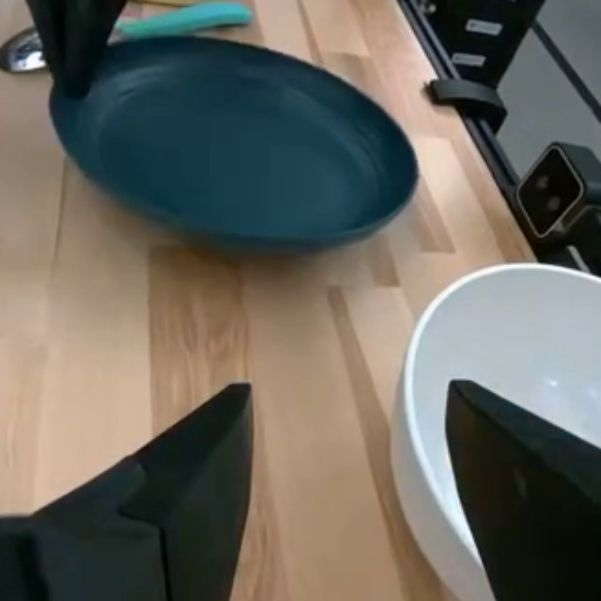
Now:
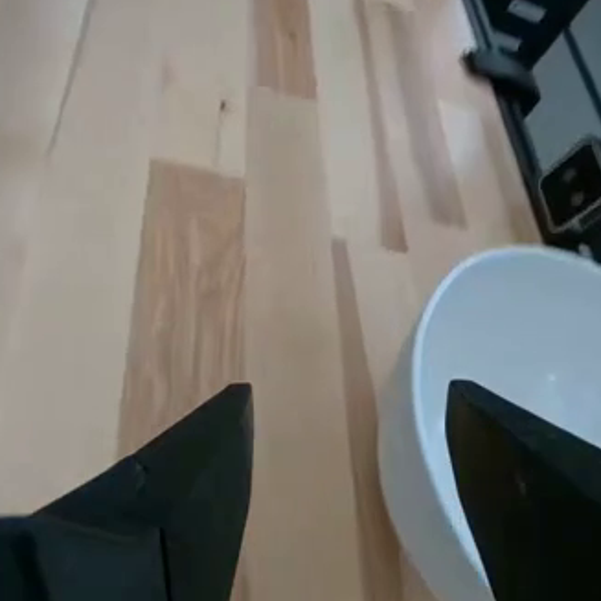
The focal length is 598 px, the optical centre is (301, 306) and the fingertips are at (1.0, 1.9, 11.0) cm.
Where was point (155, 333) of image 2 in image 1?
[175, 402]
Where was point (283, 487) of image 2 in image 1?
[315, 525]
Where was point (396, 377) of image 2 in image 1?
[397, 401]
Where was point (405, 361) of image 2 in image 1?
[401, 380]
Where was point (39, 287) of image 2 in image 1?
[64, 382]
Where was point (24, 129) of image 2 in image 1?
[27, 241]
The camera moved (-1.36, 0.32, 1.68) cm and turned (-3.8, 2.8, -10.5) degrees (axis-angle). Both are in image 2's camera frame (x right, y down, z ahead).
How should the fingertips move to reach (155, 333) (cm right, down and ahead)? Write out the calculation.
In image 1: (175, 402)
Lens distortion: small
Without the rotation = (175, 402) rotated by (3.8, -2.8, 10.5) degrees = (133, 336)
Parallax in x = 133 − 155 = -22 px
Pixels from centre = 133 − 301 = -168 px
Depth = (focal length × move right − pixels from centre × move ahead) ÷ parallax = (598 × (-1.36) − (-168) × 1.68) ÷ (-22) = (-813.28 − (-282.24)) ÷ (-22) = -531.04 ÷ (-22) = 24.1 cm
Right of the camera = (x − centre x) × depth ÷ focal length = (155 − 301) × 24.1 ÷ 598 = -5.9 cm
Down from the camera = (y − centre y) × depth ÷ focal length = (333 − 306) × 24.1 ÷ 598 = 1.1 cm
Offset = (right, down, depth) − fingertips = (-5.9, 1.1, 24.1) − (1.0, 1.9, 11.0) = (-6.9, -0.8, 13.1) cm
Would closing now pinch that exact spot? no
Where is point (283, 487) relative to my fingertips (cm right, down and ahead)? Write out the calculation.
In image 1: (315, 525)
Lens distortion: small
Without the rotation = (315, 525) rotated by (3.8, -2.8, 10.5) degrees = (250, 478)
Parallax in x = 250 − 283 = -33 px
Pixels from centre = 250 − 301 = -51 px
Depth = (focal length × move right − pixels from centre × move ahead) ÷ parallax = (598 × (-1.36) − (-51) × 1.68) ÷ (-33) = (-813.28 − (-85.68)) ÷ (-33) = -727.6 ÷ (-33) = 22.0 cm
Right of the camera = (x − centre x) × depth ÷ focal length = (283 − 301) × 22.0 ÷ 598 = -0.7 cm
Down from the camera = (y − centre y) × depth ÷ focal length = (487 − 306) × 22.0 ÷ 598 = 6.7 cm
Offset = (right, down, depth) − fingertips = (-0.7, 6.7, 22.0) − (1.0, 1.9, 11.0) = (-1.7, 4.8, 11.0) cm
Would closing now pinch that exact spot? no
